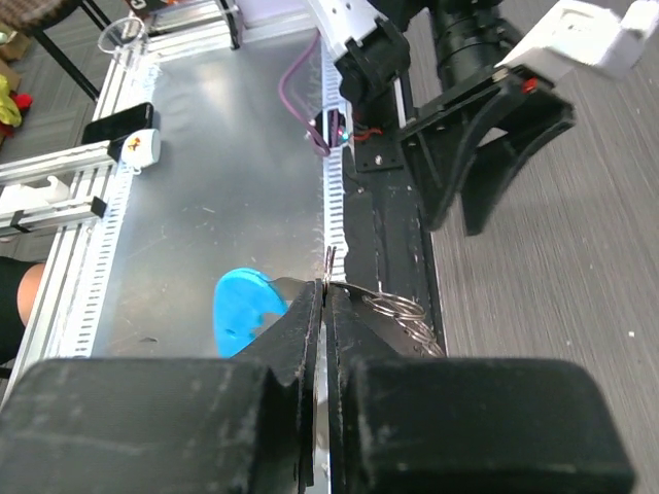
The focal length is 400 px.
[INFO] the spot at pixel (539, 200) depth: 19.8 in.
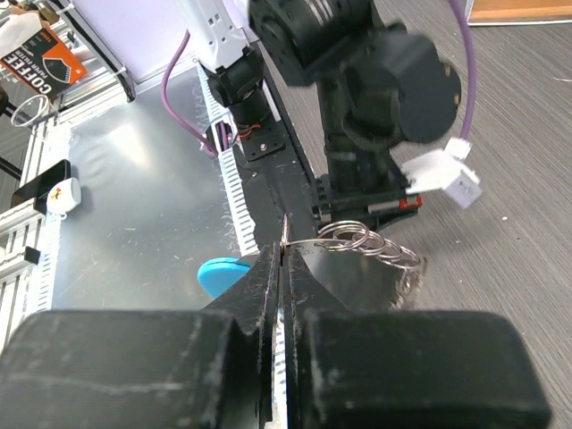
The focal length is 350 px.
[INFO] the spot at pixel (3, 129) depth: 101.0 in.
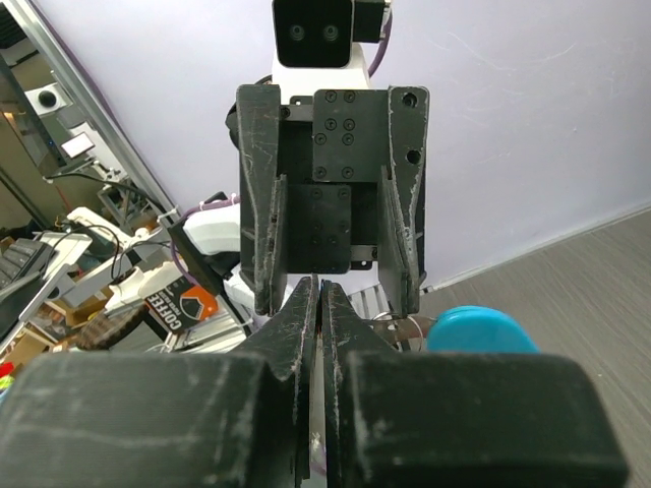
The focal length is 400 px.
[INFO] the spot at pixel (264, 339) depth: 3.5 in.
